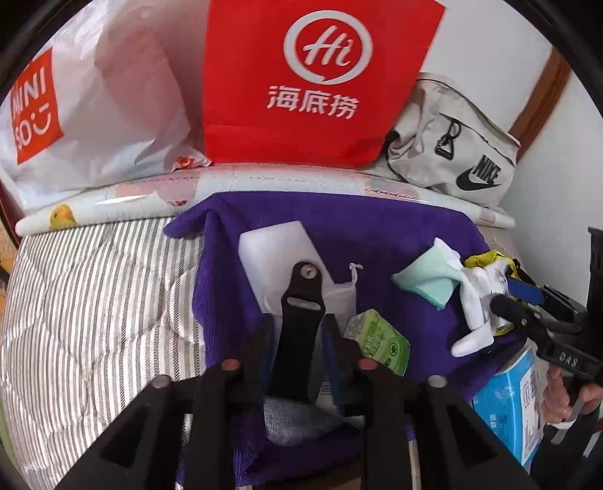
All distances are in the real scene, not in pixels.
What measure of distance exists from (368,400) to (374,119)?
277mm

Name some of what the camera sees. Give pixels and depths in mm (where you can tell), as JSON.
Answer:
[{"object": "paper roll", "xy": [264, 185], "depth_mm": 193}, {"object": "striped mattress", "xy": [94, 302]}, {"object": "green cassette box", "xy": [381, 339], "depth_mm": 142}, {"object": "white plastic bag", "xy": [94, 94]}, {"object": "purple towel", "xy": [396, 234], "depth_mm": 239}, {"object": "blue tissue pack", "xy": [509, 407]}]

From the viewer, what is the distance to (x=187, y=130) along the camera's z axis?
0.680 feet

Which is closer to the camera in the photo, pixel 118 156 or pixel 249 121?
pixel 118 156

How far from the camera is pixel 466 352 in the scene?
0.16m

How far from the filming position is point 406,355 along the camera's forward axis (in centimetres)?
14.9

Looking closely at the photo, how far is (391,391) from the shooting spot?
63 millimetres

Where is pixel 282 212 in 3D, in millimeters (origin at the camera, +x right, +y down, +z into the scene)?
(-13, -42, 191)

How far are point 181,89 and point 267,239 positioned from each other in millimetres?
196

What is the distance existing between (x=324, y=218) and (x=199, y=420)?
18.4 cm

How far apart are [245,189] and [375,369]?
16.6 cm

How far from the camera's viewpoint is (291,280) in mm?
147

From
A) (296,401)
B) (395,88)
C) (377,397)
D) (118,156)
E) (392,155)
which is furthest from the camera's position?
(392,155)

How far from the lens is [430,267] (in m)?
0.18

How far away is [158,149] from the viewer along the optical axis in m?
0.18

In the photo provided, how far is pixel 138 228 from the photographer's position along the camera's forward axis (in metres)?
0.18

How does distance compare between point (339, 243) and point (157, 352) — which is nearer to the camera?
point (157, 352)

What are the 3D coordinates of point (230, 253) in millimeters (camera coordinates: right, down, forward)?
(-49, -6, 165)
